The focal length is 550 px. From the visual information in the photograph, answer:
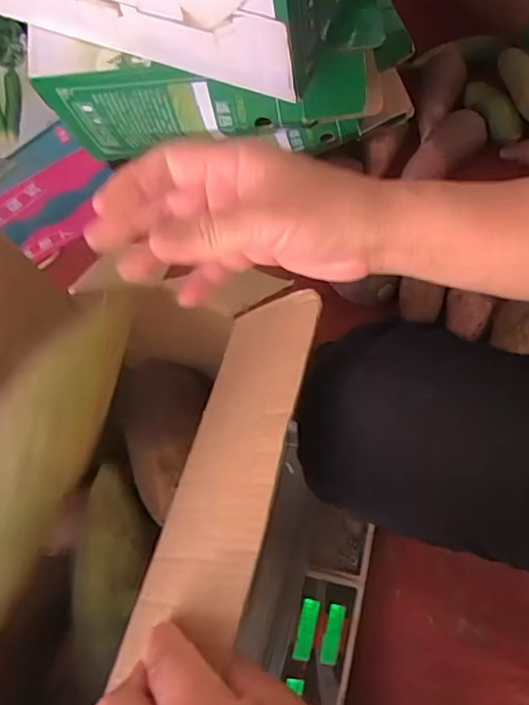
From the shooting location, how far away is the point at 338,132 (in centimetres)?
71.3

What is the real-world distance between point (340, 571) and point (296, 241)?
46.7 cm

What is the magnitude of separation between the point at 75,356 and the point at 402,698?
21.17 inches

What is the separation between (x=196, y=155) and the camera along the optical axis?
282 mm

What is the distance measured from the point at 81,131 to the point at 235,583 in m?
0.553

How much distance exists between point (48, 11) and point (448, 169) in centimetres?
59.2

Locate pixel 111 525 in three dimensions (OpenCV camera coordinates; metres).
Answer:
(-0.107, 0.128, 0.463)

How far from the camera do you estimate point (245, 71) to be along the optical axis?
504 mm

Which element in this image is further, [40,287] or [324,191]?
[40,287]

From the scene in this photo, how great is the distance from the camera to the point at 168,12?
0.475 metres

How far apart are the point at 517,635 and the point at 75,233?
81.9 centimetres

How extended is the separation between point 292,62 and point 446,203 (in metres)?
0.284

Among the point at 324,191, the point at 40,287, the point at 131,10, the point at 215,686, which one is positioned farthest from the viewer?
the point at 131,10

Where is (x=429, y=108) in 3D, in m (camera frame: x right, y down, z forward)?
(0.292, -0.430, 0.897)

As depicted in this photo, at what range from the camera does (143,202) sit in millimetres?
295

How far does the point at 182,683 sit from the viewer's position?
225mm

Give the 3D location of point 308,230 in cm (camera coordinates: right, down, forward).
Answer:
(2.3, -5.9, 25.9)

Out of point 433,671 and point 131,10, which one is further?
point 433,671

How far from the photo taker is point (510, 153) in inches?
33.06

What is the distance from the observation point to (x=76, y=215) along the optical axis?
90.2 centimetres

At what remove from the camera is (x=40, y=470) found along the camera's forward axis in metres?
0.296

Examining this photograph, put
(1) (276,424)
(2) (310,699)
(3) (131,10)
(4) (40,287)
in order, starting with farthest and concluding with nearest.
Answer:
1. (2) (310,699)
2. (3) (131,10)
3. (4) (40,287)
4. (1) (276,424)

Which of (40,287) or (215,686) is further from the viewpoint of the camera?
(40,287)
